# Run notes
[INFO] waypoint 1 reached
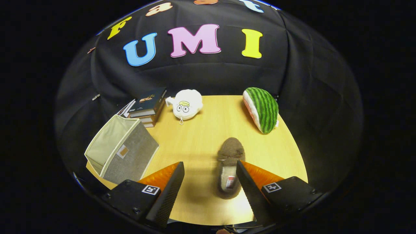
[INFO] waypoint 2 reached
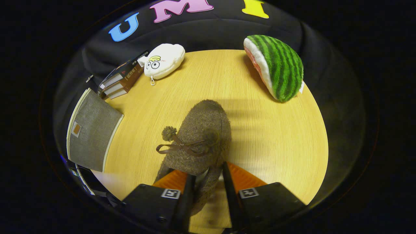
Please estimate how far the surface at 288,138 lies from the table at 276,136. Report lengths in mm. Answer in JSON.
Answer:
{"result_mm": 30}
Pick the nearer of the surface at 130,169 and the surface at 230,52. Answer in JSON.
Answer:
{"result": "surface at 130,169"}
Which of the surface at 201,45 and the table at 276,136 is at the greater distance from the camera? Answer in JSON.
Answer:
{"result": "surface at 201,45"}
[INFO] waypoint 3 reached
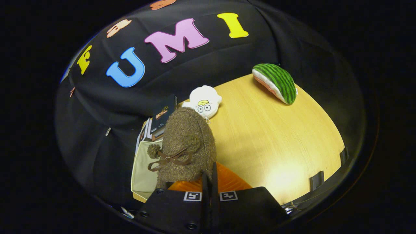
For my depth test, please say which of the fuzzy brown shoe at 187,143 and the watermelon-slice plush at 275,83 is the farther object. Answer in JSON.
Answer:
{"result": "watermelon-slice plush"}
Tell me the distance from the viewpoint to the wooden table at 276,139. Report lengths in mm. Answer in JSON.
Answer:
{"result_mm": 332}
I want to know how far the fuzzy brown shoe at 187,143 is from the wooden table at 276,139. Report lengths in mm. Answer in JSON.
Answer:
{"result_mm": 344}
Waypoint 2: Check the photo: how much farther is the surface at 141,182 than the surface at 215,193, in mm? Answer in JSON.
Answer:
{"result_mm": 30}
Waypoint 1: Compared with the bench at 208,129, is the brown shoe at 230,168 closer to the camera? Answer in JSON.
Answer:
{"result": true}
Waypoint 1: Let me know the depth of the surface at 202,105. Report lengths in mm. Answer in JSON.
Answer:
{"result_mm": 533}
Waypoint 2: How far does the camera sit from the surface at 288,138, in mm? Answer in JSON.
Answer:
{"result_mm": 178}
